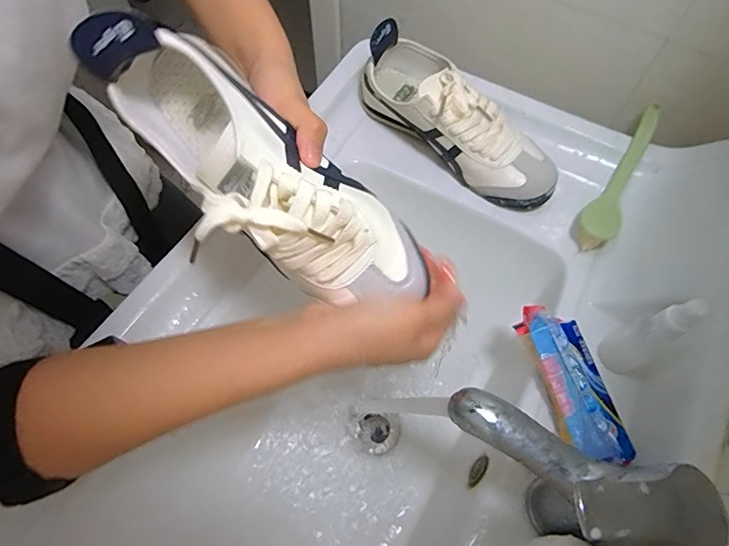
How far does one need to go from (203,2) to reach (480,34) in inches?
16.17

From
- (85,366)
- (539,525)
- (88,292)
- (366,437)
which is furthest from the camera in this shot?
(366,437)

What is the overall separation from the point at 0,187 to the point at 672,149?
2.025ft

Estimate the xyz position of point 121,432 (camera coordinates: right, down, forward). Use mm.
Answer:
(-136, 89, 255)

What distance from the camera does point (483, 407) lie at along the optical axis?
11.53 inches

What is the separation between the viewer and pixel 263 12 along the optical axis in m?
0.35

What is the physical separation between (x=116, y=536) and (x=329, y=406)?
0.23 meters

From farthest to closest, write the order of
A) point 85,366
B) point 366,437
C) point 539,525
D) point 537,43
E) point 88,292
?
1. point 537,43
2. point 366,437
3. point 88,292
4. point 539,525
5. point 85,366

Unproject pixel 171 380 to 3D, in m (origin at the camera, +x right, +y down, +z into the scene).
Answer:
(-0.111, 0.062, 0.262)

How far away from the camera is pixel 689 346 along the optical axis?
1.259 ft

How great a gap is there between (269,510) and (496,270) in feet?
1.18

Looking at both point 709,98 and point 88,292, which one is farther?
point 709,98

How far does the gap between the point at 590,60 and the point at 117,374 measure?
0.62m

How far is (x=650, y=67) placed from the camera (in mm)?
540

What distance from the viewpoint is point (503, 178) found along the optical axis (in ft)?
1.60

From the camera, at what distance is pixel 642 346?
417mm

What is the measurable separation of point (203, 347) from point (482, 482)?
0.880ft

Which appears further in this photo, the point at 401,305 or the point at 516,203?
the point at 516,203

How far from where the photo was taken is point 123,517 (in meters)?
0.41

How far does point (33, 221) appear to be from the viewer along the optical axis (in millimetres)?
368

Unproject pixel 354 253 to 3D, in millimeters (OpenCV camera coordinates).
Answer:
(-7, -13, 309)

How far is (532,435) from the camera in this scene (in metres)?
0.28

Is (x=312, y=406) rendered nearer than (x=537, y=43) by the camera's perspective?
Yes
